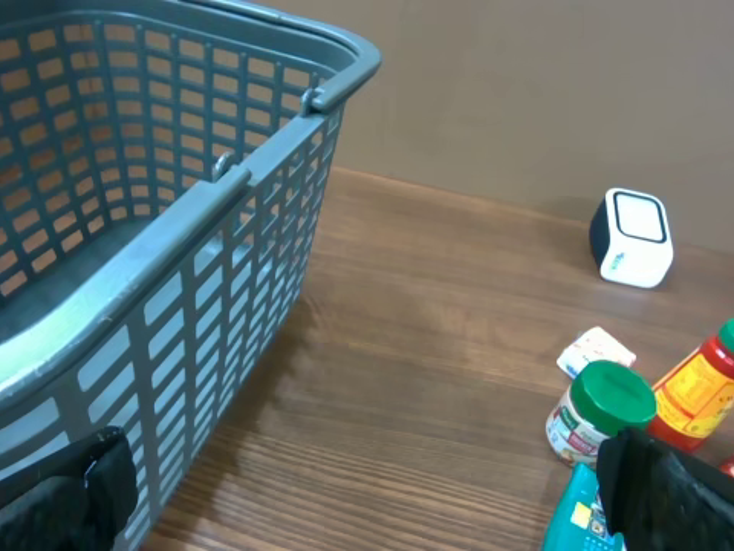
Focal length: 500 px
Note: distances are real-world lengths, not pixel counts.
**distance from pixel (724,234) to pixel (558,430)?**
Going straight from pixel (724,234) to pixel (558,430) covers 57.0 centimeters.

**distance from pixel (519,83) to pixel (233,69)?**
Going straight from pixel (519,83) to pixel (233,69) covers 42.4 centimeters.

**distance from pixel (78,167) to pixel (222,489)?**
Going straight from pixel (78,167) to pixel (222,489) covers 34.1 centimeters.

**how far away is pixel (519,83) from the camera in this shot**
The estimated depth of pixel (519,83) from the camera is 69.5 centimeters.

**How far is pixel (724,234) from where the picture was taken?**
Measured from the camera, pixel (724,234) is 78.9 centimeters away.

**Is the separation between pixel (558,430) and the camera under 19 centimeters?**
no

